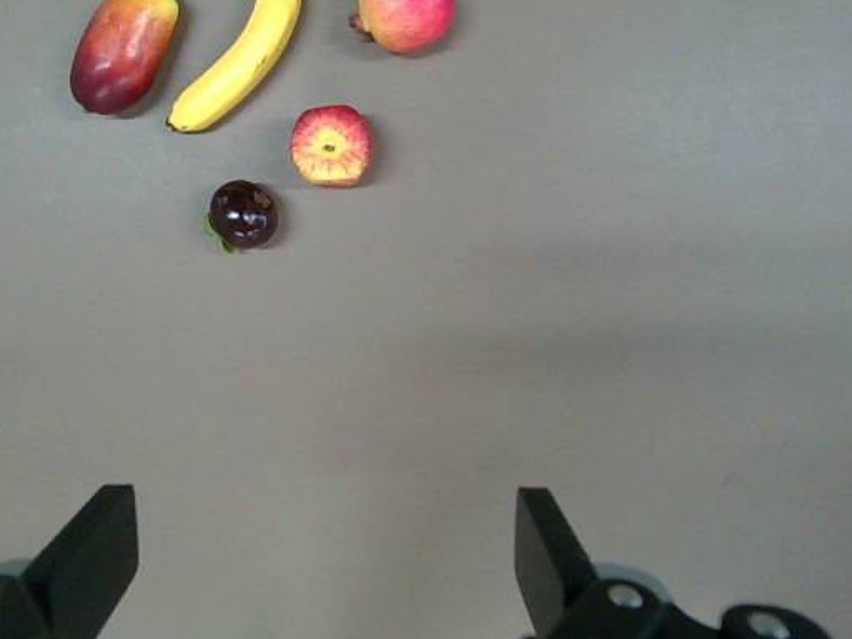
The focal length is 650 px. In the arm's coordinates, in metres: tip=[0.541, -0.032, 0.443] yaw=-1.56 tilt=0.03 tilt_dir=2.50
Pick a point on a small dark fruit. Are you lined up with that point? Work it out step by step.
Small dark fruit: pixel (245, 218)
Going straight down, the gripper lands at: (365, 288)
Offset right in the picture ≈ -0.100 m
Offset up in the picture ≈ 0.070 m
Picture right, in the arm's axes = (cos(yaw), sin(yaw)) = (cos(-1.56), sin(-1.56)) = (0.011, -1.000)
Picture up, in the arm's axes = (-sin(yaw), cos(yaw)) = (1.000, 0.011)
Move = offset right × picture right + offset up × picture up = -0.100 × (0.011, -1.000) + 0.070 × (1.000, 0.011) = (0.069, 0.101) m
New position = tip + move = (0.541, -0.032) + (0.069, 0.101) = (0.610, 0.069) m
Length of the move = √(0.069² + 0.101²) = 0.122 m
Lined up (within 0.02 m)? 0.122 ≥ 0.02, so no
